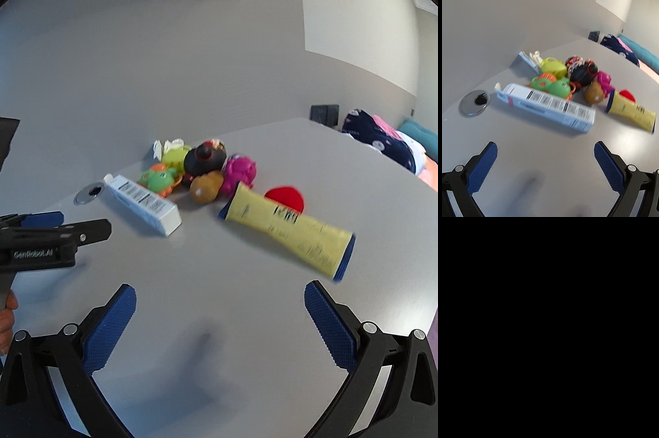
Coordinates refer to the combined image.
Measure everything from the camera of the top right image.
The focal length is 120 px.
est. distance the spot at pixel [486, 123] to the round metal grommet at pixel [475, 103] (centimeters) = 5.2
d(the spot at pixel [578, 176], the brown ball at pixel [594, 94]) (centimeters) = 13.2
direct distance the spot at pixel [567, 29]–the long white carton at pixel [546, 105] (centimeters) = 34.8
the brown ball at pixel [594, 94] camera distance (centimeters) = 19.0
